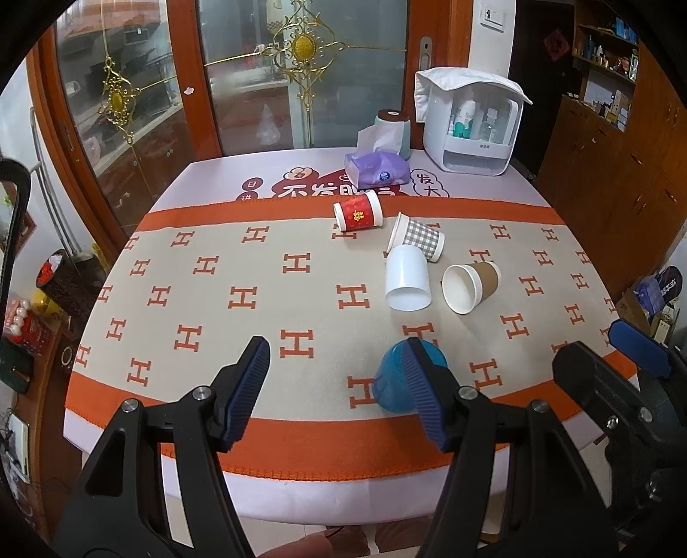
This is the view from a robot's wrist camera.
- viewer distance to the spot at pixel (252, 83) (centimetres): 62.8
- greater camera distance (the spot at pixel (325, 145), the spot at pixel (387, 378)): spot at pixel (325, 145)
- nearest to cam (the spot at pixel (236, 205)|the spot at pixel (178, 150)): spot at pixel (236, 205)
